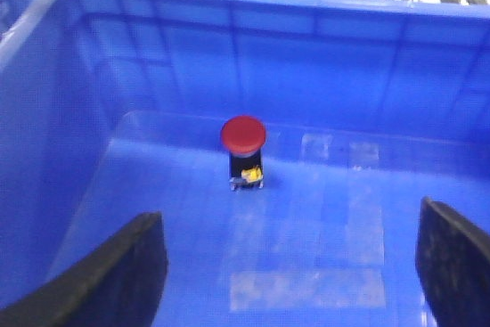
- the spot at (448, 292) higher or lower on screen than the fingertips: lower
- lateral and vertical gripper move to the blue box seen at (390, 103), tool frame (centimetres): right: 10, down: 6
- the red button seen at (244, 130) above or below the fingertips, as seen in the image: above
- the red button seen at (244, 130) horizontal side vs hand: left
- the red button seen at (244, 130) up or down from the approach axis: down
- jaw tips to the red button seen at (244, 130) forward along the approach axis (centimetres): 24
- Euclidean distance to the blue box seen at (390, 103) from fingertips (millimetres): 319
